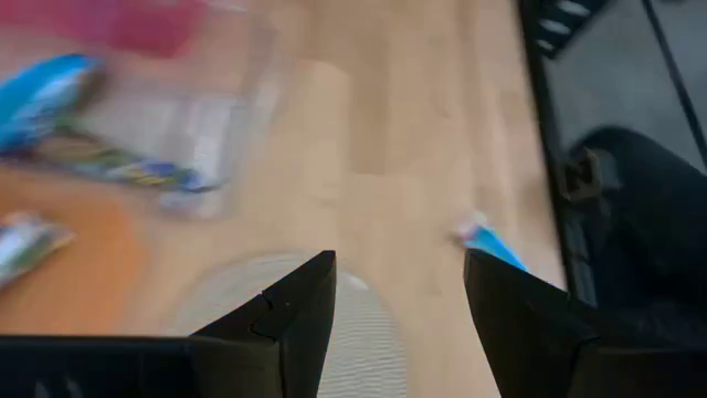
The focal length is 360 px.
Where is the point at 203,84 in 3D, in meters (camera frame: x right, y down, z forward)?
(-0.154, -0.120, 0.358)

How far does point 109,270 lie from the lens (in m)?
0.28

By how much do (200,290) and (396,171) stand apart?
217mm

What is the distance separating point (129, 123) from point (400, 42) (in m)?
0.32

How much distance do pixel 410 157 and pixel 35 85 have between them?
336 millimetres

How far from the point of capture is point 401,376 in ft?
0.99

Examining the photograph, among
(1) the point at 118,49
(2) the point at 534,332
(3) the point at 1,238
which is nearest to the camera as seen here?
(2) the point at 534,332

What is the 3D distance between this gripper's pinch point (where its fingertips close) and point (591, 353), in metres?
0.06

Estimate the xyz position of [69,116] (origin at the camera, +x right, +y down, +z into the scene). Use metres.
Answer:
(-0.246, -0.074, 0.303)

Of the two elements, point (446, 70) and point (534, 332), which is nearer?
point (534, 332)

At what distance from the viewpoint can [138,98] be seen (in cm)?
33.5

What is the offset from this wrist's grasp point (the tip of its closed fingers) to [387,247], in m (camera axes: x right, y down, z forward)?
(0.019, 0.023, 0.235)

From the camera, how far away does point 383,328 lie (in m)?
0.31

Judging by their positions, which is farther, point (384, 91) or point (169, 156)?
point (384, 91)

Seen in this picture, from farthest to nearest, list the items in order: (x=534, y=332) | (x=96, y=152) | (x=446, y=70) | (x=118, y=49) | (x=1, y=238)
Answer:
(x=446, y=70) → (x=118, y=49) → (x=96, y=152) → (x=1, y=238) → (x=534, y=332)

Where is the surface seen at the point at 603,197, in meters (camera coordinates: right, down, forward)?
(0.274, -0.007, 0.393)

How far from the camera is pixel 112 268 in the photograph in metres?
0.28

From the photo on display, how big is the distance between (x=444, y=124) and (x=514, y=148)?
94mm

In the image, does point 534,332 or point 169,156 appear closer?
point 534,332

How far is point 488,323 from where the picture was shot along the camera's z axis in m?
0.09

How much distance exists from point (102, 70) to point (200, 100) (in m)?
0.08

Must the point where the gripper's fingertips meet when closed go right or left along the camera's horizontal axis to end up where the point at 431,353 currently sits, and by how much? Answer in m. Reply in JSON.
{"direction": "right", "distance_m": 0.056}

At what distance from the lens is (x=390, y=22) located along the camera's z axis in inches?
18.00

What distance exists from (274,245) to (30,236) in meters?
0.18

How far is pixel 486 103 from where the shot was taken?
450 mm

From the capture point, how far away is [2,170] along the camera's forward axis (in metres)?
0.28

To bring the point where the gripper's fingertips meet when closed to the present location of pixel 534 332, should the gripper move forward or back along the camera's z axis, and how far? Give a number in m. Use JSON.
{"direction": "back", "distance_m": 0.039}
